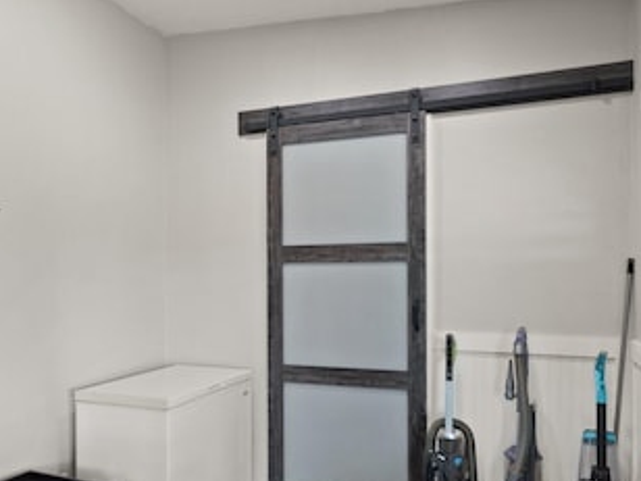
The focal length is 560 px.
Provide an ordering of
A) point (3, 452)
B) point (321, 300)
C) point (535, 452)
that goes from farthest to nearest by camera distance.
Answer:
point (321, 300) → point (535, 452) → point (3, 452)

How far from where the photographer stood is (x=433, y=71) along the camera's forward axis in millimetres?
2937

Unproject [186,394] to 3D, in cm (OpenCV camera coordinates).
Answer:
(-62, 71, 252)

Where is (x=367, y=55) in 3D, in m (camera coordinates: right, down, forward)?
(0.25, -0.98, 3.06)

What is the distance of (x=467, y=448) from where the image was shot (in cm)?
263

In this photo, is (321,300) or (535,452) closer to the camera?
(535,452)

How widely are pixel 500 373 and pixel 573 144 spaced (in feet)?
3.78

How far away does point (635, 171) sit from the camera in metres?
2.53

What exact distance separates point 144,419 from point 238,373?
68 cm

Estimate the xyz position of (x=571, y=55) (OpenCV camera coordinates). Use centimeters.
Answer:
(119, -87, 274)

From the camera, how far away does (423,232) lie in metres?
2.86

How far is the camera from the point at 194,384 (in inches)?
107

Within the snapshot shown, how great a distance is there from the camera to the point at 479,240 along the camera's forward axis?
9.27ft

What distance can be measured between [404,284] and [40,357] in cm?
174

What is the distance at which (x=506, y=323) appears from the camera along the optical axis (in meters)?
2.76

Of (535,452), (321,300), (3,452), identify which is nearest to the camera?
(3,452)

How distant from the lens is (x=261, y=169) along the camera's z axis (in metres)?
3.21

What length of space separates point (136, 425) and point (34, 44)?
5.60ft

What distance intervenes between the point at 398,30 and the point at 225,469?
245cm

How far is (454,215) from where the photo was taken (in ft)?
9.43

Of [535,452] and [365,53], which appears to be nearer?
[535,452]

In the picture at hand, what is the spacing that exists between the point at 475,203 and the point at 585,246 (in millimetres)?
550
